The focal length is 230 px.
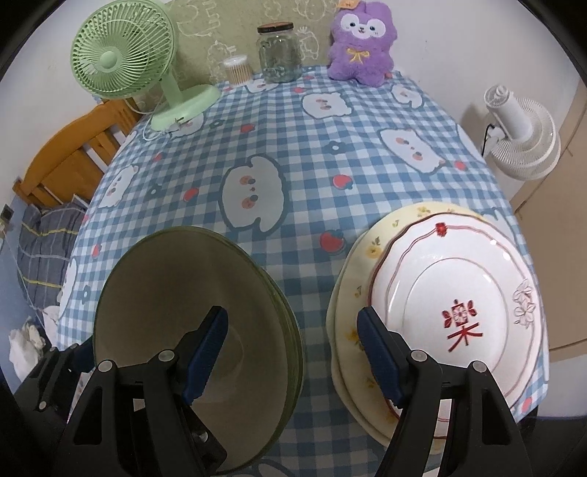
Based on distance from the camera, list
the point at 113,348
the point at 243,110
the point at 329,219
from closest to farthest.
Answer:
the point at 113,348
the point at 329,219
the point at 243,110

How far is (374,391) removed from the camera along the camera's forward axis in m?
0.116

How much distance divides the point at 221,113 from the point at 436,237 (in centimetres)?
40.1

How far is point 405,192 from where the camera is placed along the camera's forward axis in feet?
0.747

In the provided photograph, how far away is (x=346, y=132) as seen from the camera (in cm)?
28.0

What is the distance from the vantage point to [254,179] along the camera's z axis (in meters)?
0.257

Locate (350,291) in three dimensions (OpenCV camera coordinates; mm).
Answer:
(39, 27, 148)

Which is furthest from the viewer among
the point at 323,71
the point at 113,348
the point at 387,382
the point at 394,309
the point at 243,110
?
the point at 323,71

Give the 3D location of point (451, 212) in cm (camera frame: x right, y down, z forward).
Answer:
(13.7, -3.4, 15.7)

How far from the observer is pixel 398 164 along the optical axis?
0.246 m

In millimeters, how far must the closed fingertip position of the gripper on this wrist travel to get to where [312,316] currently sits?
60

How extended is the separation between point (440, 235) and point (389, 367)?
0.130 meters

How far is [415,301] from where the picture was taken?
0.152m

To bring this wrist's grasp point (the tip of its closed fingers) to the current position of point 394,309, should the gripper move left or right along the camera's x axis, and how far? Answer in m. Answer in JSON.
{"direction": "right", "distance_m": 0.069}

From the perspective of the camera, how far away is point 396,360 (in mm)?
71

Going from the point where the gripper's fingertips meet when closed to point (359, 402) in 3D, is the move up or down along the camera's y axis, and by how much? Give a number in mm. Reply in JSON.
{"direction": "down", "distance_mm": 59}

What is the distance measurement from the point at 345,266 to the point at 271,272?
0.073 metres

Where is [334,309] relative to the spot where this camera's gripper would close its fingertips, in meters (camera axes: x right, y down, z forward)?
(0.027, 0.002, 0.019)

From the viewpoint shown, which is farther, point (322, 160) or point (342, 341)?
point (322, 160)

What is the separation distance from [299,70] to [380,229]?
431 mm

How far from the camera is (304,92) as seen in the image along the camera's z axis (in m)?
0.349

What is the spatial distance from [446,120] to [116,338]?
0.513 m

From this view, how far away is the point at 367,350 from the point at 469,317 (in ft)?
0.392

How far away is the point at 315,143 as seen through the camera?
0.277 metres

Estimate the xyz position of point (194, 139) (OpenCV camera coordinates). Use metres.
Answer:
(-0.163, -0.189, 0.319)

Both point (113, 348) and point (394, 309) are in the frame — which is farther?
point (394, 309)

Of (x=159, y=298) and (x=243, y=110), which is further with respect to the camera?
(x=243, y=110)
